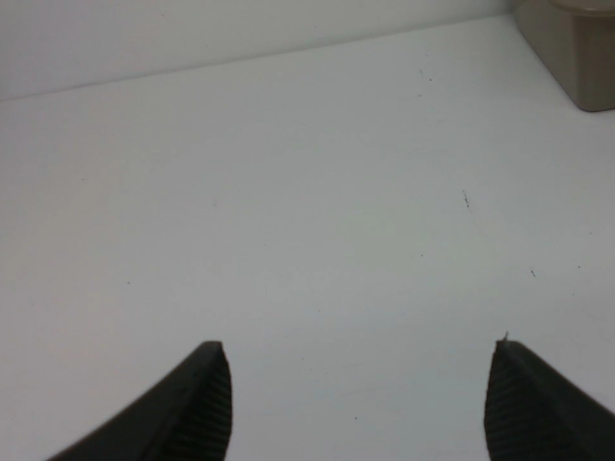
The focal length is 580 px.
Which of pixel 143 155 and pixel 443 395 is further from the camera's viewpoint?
pixel 143 155

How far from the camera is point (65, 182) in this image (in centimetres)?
44.4

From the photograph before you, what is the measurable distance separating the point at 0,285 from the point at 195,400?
31.7cm

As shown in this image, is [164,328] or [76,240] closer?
[164,328]

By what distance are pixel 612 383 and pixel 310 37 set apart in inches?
15.81

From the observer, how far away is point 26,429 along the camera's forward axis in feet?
0.93

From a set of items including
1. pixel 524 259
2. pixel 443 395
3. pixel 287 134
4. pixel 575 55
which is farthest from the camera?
pixel 287 134

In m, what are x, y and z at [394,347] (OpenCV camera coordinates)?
(0.043, 0.058, 0.282)

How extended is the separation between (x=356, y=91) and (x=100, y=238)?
0.23 metres

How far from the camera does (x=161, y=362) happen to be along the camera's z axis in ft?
0.98

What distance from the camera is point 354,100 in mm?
474

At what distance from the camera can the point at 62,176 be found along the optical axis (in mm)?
451

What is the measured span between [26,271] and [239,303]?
0.15 metres

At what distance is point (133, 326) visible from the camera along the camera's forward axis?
1.059 feet

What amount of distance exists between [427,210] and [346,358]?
119 mm

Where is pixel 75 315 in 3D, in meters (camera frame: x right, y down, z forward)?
(-0.130, 0.048, 0.336)

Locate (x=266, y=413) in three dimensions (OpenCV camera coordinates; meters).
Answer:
(-0.019, 0.084, 0.267)

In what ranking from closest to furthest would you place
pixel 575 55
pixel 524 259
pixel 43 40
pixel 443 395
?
1. pixel 443 395
2. pixel 524 259
3. pixel 575 55
4. pixel 43 40

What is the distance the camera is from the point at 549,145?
0.39 m

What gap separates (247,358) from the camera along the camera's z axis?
292 mm

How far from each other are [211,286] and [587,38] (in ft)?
0.89

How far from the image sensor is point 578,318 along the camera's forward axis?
277 millimetres

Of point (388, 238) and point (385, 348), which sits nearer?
point (385, 348)
